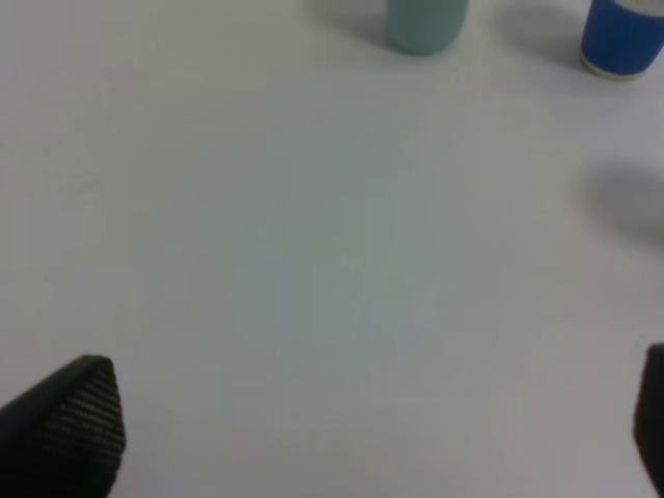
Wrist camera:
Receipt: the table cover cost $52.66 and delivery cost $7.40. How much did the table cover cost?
The table cover cost $52.66.
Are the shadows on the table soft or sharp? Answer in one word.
soft
Along the optical axis, what's the offset from pixel (489, 310) to pixel (102, 192)?
That's about 5.4 cm.
How far from the camera would you say pixel (73, 221) is?
Around 37.3 cm.
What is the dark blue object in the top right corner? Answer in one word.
cup
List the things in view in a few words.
two cups, pale tabletop, black gripper fingers
Say the depth of the teal cup @ (424, 23).
Estimated at 43.8 cm.
